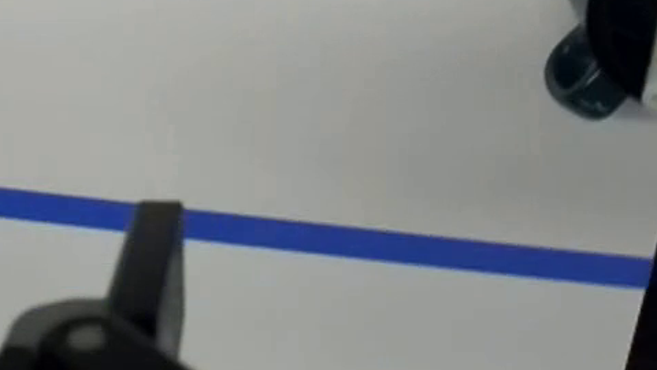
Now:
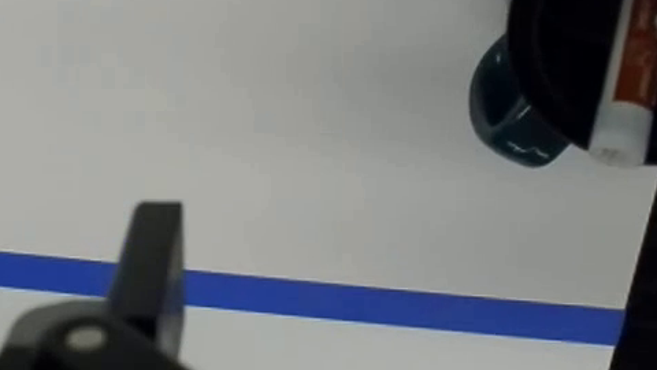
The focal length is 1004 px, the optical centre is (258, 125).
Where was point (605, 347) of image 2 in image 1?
[636, 291]
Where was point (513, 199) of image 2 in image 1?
[568, 166]
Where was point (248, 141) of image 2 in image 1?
[367, 116]
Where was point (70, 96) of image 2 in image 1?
[232, 77]
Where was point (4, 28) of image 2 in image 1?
[189, 22]
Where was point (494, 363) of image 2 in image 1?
[548, 306]
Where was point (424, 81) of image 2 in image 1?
[505, 70]
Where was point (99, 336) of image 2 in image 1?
on the gripper
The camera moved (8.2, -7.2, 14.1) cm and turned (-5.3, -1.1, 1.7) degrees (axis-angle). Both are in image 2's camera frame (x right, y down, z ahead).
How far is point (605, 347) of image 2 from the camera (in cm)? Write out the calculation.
Match in image 1: (636, 291)
Lens distortion: small
With the camera's turn undone = (636, 291) rotated by (5.3, 1.1, -1.7) degrees = (657, 186)
Shift in y = 186 - 347 = -161 px
Pixels from centre = 186 - 125 = 61 px
Depth = (focal length * move down - pixels from centre * move ahead) / shift = (1004 * (-7.2) - 61 * 14.1) / (-161) = (-7228.8 - 860.1) / (-161) = -8088.9 / (-161) = 50.2 cm
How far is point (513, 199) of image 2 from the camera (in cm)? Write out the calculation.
Match in image 1: (568, 166)
Lens distortion: small
With the camera's turn undone = (568, 166) rotated by (5.3, 1.1, -1.7) degrees = (589, 63)
Shift in y = 63 - 199 = -136 px
Pixels from centre = 63 - 125 = -62 px
Depth = (focal length * move down - pixels from centre * move ahead) / shift = (1004 * (-7.2) - (-62) * 14.1) / (-136) = (-7228.8 - (-874.2)) / (-136) = -6354.6 / (-136) = 46.7 cm
